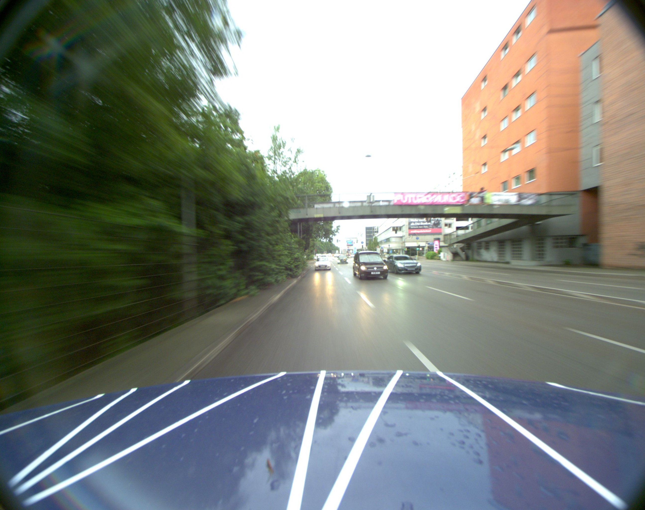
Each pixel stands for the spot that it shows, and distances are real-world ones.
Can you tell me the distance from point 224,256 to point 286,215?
691cm

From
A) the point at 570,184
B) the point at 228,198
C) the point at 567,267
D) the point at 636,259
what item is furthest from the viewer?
the point at 570,184

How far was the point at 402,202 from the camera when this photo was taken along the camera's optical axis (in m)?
17.7

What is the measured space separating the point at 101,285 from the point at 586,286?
1653 cm

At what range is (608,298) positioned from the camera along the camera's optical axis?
724 cm

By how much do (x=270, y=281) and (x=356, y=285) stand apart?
458 centimetres

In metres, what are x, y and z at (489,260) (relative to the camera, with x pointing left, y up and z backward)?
(-23.78, -0.38, -32.53)

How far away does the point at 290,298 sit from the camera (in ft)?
30.6

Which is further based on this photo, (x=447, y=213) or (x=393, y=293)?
(x=447, y=213)

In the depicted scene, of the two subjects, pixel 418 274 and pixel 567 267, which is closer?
pixel 418 274

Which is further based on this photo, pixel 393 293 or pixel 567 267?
pixel 567 267

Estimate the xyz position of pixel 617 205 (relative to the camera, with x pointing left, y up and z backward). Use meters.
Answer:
(-21.02, 3.71, -16.21)

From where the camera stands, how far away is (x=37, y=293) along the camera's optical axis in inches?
101

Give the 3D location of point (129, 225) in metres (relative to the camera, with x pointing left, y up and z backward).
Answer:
(3.55, 0.57, -4.14)

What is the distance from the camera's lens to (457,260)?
3789 cm

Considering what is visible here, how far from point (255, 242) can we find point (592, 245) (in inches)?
1205

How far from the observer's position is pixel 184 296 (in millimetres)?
5041

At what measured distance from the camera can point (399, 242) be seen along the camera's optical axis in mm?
77501

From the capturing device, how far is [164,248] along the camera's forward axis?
4.31 meters

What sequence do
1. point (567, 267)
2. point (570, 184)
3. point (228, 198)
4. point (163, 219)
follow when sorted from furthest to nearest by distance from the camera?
point (570, 184) > point (567, 267) > point (228, 198) > point (163, 219)

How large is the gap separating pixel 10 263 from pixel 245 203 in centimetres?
471

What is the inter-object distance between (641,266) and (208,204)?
25.9 meters

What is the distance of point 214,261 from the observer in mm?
6420
